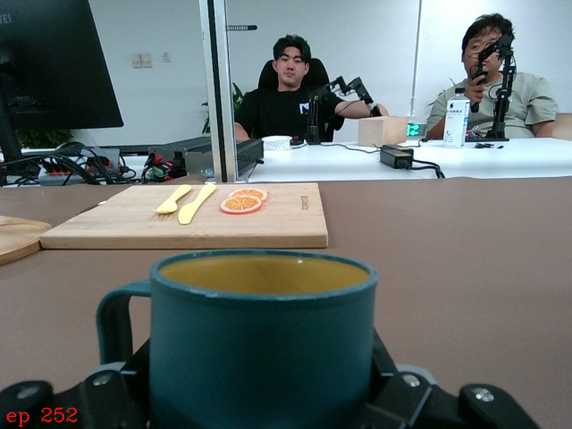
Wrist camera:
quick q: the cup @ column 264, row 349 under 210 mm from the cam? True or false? true
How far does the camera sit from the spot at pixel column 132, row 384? around 113 mm
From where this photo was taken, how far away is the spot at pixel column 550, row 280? around 303 mm
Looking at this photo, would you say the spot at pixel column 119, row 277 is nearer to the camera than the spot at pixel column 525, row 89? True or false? true
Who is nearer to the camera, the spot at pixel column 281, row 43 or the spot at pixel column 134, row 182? the spot at pixel column 134, row 182
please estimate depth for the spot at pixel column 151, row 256 around 369 mm
